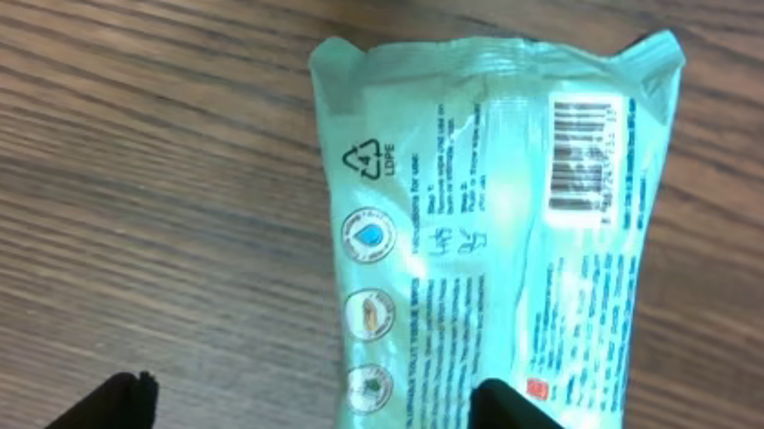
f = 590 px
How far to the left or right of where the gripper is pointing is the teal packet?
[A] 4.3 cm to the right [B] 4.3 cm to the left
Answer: [A]
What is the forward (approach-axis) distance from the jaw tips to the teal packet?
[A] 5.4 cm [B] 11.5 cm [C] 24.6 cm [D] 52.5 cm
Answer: [A]
